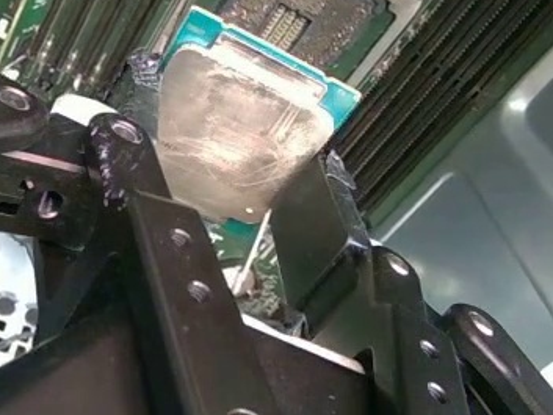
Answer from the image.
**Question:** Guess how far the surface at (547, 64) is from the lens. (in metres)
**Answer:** 0.247 m

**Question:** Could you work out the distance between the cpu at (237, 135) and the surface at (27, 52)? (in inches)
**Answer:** 4.4 in

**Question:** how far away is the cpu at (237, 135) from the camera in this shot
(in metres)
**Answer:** 0.145 m

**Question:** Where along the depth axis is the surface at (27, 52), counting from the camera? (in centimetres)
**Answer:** 21.1 cm

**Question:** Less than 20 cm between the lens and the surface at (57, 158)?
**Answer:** Yes

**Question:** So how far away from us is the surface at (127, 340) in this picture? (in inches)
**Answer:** 2.9 in

